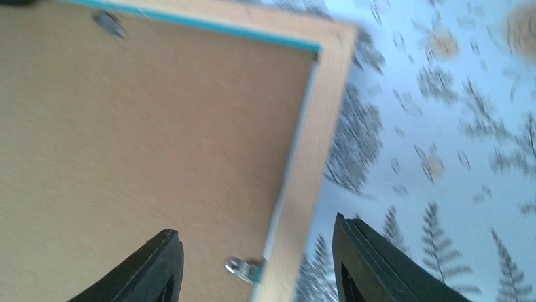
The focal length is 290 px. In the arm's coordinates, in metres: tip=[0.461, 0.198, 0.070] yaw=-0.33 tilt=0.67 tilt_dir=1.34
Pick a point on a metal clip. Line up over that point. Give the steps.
Metal clip: pixel (244, 269)
Going straight down, the gripper lands at: (265, 231)
Gap right in the picture ≈ -0.011 m
Gap up in the picture ≈ -0.018 m
Picture right, in the arm's axes = (cos(yaw), sin(yaw)) = (cos(-0.33), sin(-0.33)) = (0.946, -0.324)
Picture up, in the arm's axes = (-sin(yaw), cos(yaw)) = (0.324, 0.946)
Move = gap right × picture right + gap up × picture up = -0.011 × (0.946, -0.324) + (-0.018) × (0.324, 0.946) = (-0.016, -0.013) m
Goal = tip + move = (0.461, 0.198) + (-0.016, -0.013) = (0.445, 0.185) m
Length of the move = √((-0.016)² + (-0.013)²) = 0.021 m
Lined up before the move (within 0.02 m)? 0.021 ≥ 0.02, so no
